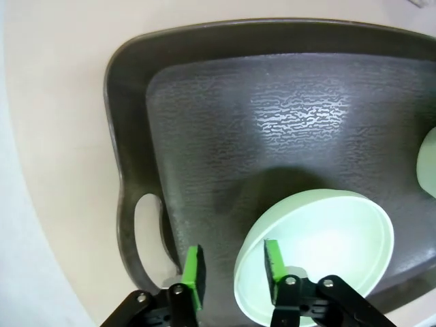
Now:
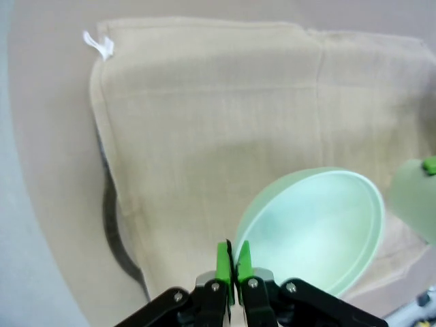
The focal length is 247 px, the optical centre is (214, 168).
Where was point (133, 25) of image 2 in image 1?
out of view
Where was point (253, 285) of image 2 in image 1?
on the gripper
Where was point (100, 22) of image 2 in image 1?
out of view
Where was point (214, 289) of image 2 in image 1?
on the gripper
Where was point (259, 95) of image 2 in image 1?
[332, 87]
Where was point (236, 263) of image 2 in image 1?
on the gripper
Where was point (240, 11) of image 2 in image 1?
out of view
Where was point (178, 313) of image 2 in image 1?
on the gripper
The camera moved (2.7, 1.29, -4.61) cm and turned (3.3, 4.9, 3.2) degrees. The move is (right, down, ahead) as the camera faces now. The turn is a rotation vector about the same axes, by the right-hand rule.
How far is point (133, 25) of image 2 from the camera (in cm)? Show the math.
In image 1: out of view, so can't triangulate
Depth ≈ 18.2 cm
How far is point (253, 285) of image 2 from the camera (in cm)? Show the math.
In image 1: it moves with the camera, so can't triangulate
Depth ≈ 9.6 cm
